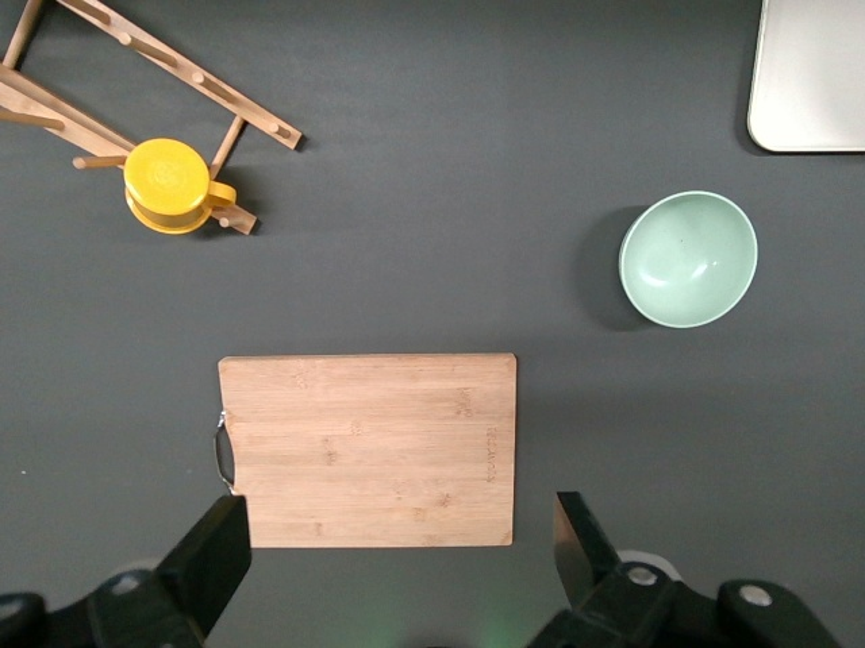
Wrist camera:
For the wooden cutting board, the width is 32.5 cm.
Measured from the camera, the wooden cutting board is 60.3 cm away.
